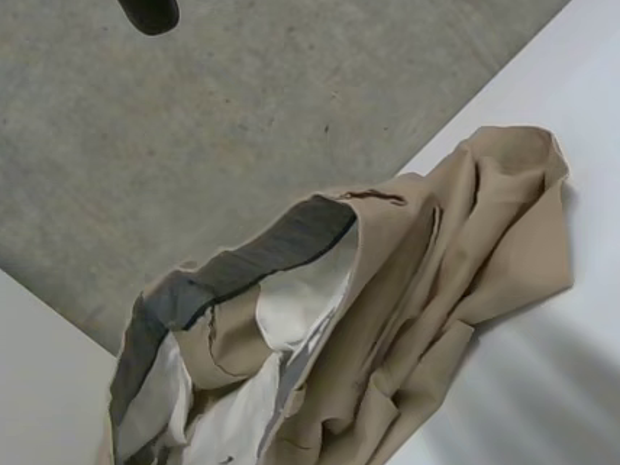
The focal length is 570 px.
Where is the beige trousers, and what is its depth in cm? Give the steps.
Location: (464, 260)
Endpoints: (276, 220), (399, 448)
Span in pixels = √((399 - 276)² + (448 - 220)²) = 259 px
Physical span ≈ 14.9 cm
Distance = focal length × physical span / span in pixels = 570 × 14.9 / 259 = 32.8 cm
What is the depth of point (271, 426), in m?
0.29
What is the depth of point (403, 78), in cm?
69.3
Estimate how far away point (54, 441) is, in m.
0.48
